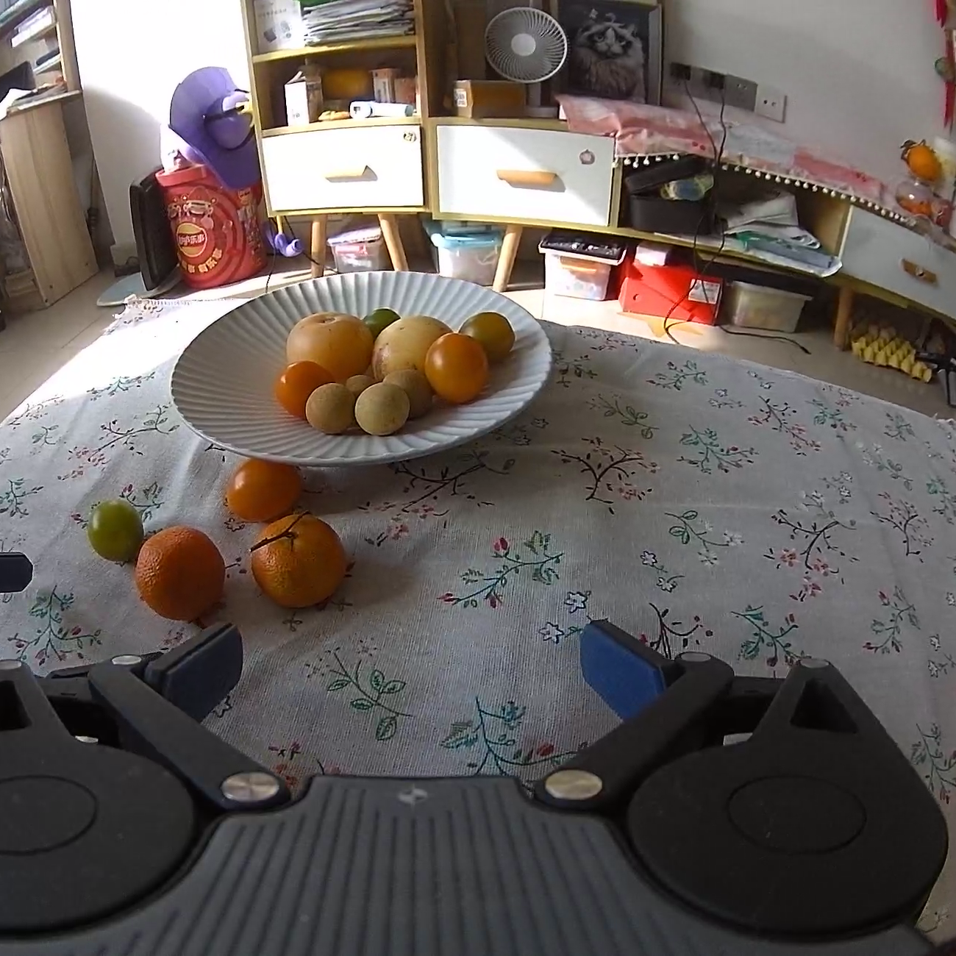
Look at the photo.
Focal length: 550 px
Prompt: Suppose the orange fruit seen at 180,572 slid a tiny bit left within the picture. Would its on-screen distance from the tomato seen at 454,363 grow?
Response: yes

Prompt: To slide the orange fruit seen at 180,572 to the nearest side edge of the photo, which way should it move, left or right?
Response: left

